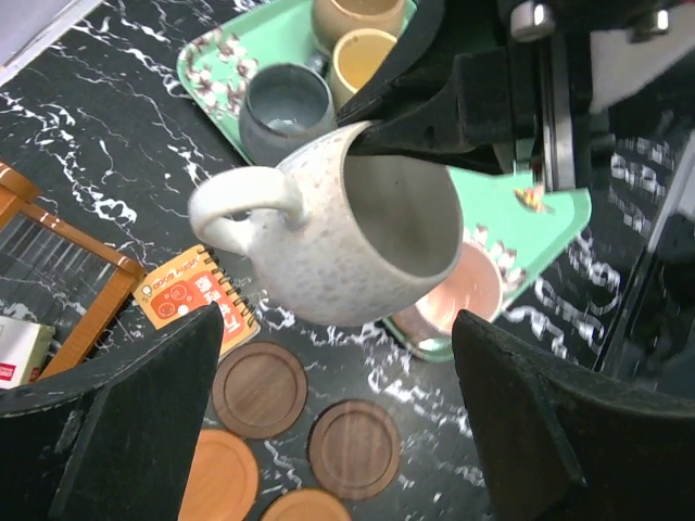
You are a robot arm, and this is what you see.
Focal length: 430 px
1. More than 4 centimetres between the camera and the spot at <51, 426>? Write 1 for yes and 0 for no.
1
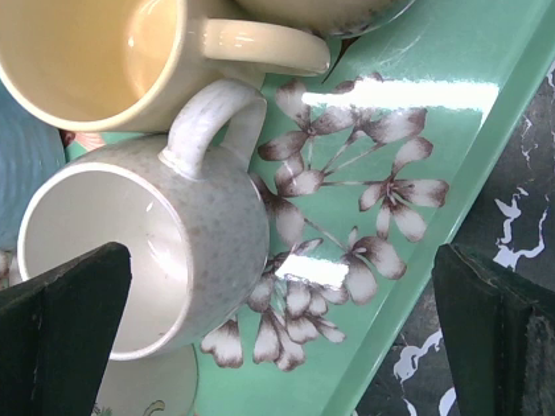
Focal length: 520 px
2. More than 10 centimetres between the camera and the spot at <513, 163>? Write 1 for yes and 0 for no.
1
